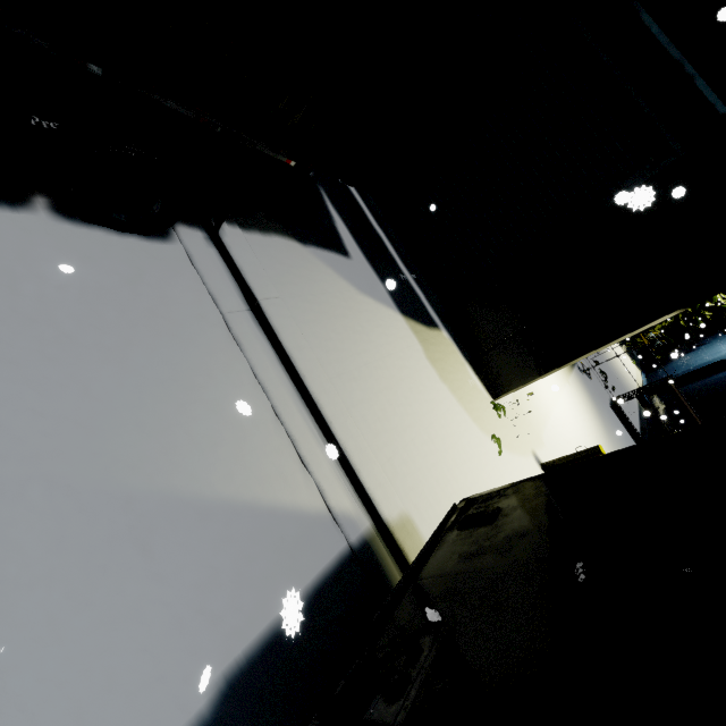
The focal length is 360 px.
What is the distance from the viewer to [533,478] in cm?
321

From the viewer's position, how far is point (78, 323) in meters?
3.25

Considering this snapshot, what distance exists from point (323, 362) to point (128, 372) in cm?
214

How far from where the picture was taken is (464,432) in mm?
6141

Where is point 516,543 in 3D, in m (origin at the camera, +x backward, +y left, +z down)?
(-2.40, -1.02, 1.20)

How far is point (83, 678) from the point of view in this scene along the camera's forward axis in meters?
2.28

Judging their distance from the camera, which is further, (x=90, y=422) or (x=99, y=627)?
(x=90, y=422)

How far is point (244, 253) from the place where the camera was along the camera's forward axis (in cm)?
468

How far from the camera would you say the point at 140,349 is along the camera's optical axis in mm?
3518

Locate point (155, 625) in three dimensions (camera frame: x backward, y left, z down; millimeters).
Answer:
(-2621, 1495, 1896)

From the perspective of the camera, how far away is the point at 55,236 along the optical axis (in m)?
3.51

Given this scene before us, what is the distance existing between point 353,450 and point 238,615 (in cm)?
188

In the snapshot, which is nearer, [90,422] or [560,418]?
[90,422]

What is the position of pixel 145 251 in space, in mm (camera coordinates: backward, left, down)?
(-4082, 2443, -1257)

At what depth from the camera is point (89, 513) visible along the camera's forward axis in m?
2.68

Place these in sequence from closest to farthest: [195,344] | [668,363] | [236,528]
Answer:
[236,528]
[195,344]
[668,363]

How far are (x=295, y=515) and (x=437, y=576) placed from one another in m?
1.67

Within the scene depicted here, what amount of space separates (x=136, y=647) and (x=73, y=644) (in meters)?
0.38

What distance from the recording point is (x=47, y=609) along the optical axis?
91.3 inches

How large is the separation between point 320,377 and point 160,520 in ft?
7.21

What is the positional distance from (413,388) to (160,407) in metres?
3.61

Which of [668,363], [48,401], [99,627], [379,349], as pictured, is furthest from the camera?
[668,363]

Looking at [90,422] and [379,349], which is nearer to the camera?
[90,422]
